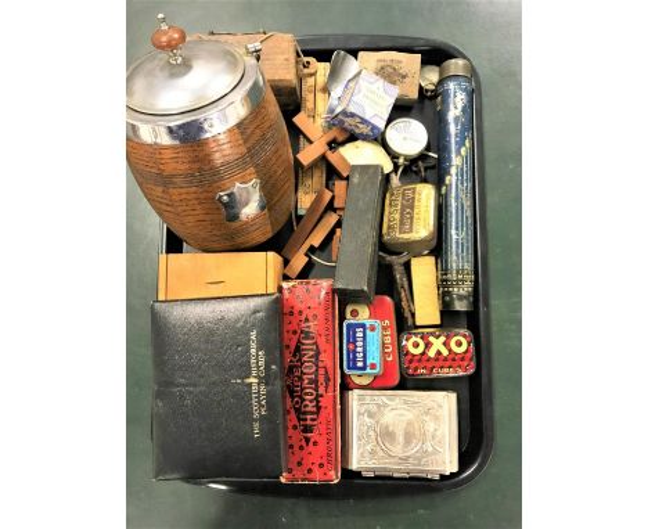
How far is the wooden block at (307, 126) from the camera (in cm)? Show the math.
Edge pixels: (296, 114), (319, 138)
Actual size: about 3.4 cm
Size in the image = sqrt((319 - 296)^2 + (138 - 114)^2) = 33 px
Focal length: about 560 px
Distance from the camera = focal length * actual size / size in the image = 560 * 3.4 / 33 = 57.7 cm
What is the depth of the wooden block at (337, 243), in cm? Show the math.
Edge pixels: (339, 227), (333, 261)
Actual size: about 3.5 cm
Size in the image = sqrt((339 - 333)^2 + (261 - 227)^2) = 35 px
Distance from the camera = focal length * actual size / size in the image = 560 * 3.5 / 35 = 56.0 cm
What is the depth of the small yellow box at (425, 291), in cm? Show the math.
Edge pixels: (422, 256), (428, 327)
Actual size: about 7.0 cm
Size in the image = sqrt((428 - 422)^2 + (327 - 256)^2) = 71 px
Distance from the camera = focal length * actual size / size in the image = 560 * 7.0 / 71 = 55.2 cm
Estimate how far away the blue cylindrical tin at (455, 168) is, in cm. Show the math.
Edge pixels: (455, 57), (457, 311)
Actual size: about 25.4 cm
Size in the image = sqrt((457 - 455)^2 + (311 - 57)^2) = 254 px
Distance from the camera = focal length * actual size / size in the image = 560 * 25.4 / 254 = 56.0 cm
